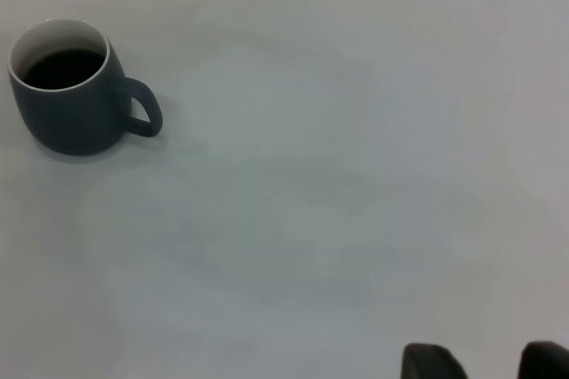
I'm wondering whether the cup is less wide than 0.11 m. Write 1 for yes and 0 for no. 1
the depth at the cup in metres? about 0.524 m
